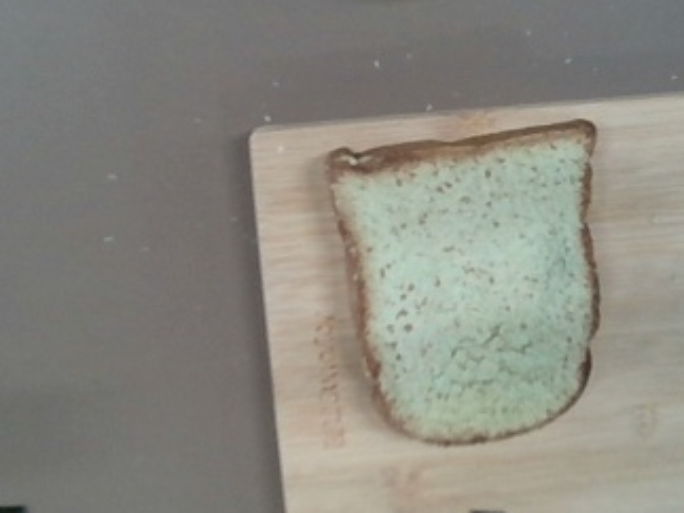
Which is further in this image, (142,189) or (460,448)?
(460,448)

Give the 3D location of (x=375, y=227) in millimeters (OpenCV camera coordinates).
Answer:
(14, -12, 355)

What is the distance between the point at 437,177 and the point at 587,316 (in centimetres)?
9.9

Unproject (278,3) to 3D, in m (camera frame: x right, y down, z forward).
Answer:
(-0.028, -0.111, 0.355)

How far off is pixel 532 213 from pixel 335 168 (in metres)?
0.089

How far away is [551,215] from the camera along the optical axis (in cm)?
36.2

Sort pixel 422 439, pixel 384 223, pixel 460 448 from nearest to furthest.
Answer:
pixel 384 223 < pixel 422 439 < pixel 460 448

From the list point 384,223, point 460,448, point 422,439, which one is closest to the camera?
point 384,223

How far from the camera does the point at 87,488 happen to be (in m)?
0.409

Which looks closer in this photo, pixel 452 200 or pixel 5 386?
pixel 452 200

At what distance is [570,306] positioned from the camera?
1.244 ft

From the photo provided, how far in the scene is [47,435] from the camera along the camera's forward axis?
40.0cm

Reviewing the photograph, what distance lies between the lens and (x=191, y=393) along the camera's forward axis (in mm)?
400

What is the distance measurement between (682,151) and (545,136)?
0.231ft

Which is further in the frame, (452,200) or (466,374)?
(466,374)

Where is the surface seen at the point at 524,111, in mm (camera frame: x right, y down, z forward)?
(80, -64, 365)

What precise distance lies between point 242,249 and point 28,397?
0.128 metres

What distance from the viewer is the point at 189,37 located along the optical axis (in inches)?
13.99

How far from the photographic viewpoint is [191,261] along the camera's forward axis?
38.2 cm

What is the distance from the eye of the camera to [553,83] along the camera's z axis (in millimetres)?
374

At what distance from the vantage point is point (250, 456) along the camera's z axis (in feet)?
1.349

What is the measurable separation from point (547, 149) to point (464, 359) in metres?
0.102

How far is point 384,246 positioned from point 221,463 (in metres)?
0.144
